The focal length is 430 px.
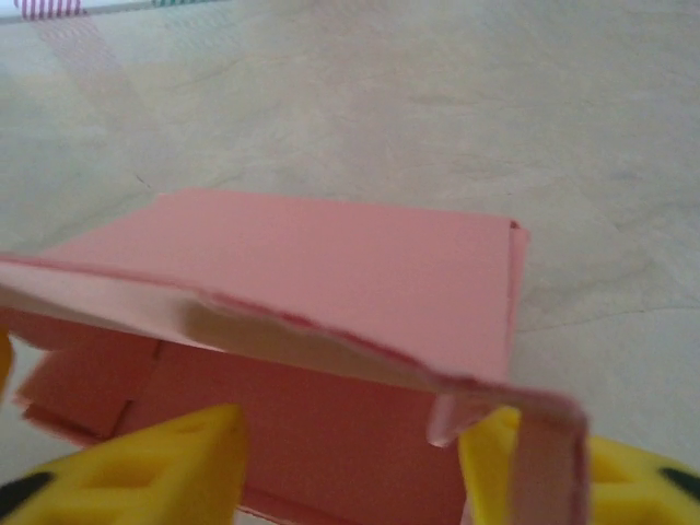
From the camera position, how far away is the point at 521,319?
17.6cm

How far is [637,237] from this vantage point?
189 millimetres

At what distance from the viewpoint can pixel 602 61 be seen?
26.8 centimetres

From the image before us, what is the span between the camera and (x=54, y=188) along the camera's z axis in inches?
11.11

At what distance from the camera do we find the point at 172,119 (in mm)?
308

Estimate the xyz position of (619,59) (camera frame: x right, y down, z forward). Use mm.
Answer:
(172, -128, 267)

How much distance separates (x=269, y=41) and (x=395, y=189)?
213mm

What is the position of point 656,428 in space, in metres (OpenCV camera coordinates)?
(0.106, 0.056, 0.144)

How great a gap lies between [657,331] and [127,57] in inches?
17.28

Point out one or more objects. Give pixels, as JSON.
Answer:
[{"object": "paper box", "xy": [329, 264]}]

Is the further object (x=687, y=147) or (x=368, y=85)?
(x=368, y=85)

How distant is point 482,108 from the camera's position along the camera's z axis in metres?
0.259

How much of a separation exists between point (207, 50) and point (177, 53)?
29 millimetres

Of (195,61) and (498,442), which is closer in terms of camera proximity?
(498,442)

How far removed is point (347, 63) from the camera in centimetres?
31.5

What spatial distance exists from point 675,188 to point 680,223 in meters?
0.022

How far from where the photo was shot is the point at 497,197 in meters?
0.216

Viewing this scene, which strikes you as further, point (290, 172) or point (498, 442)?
point (290, 172)
